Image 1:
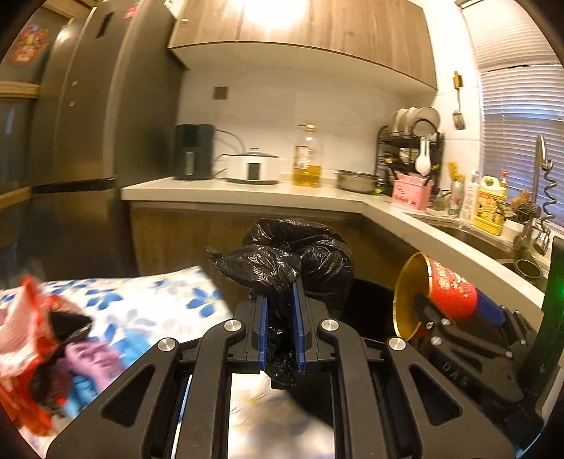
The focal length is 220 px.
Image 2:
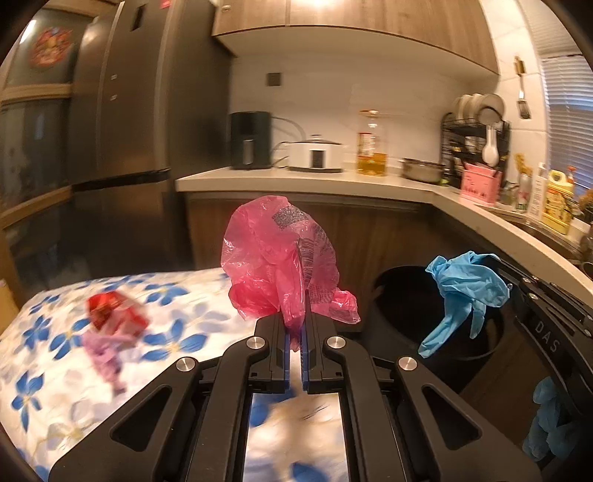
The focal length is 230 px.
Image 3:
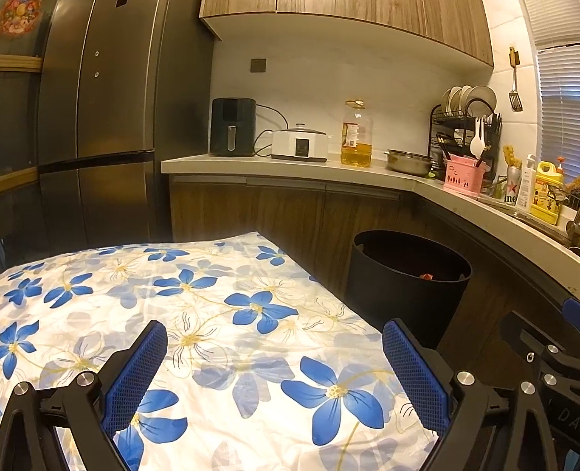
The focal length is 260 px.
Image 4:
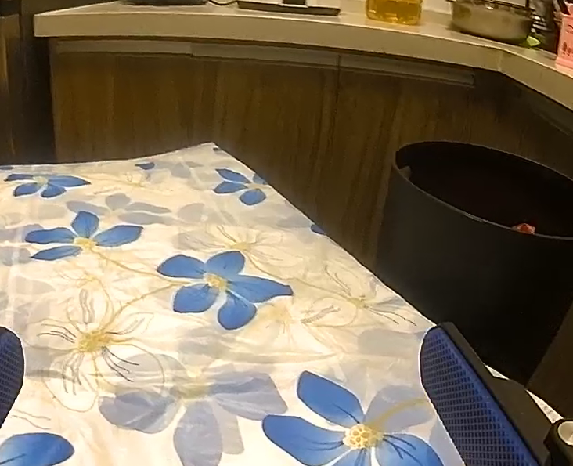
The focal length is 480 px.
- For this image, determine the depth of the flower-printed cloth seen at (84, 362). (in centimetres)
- ~27.3 cm.
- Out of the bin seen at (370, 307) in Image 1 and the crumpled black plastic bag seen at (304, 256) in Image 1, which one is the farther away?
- The bin.
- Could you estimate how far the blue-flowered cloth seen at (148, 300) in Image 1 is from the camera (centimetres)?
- ~37.2 cm.
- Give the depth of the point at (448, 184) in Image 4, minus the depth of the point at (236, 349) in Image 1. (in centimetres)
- 47.1 cm.
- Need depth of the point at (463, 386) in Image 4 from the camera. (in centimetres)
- ~9.4 cm.
